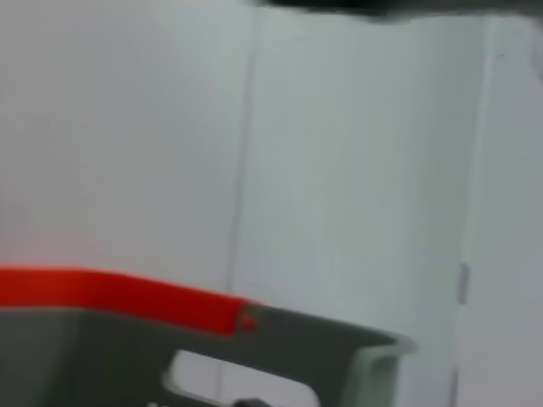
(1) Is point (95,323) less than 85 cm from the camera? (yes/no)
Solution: Yes.
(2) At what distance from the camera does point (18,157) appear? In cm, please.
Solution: 54.3 cm.
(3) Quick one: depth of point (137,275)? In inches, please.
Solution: 24.6 in.
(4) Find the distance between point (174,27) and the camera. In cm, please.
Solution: 63.0 cm.
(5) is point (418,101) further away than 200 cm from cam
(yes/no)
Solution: No.
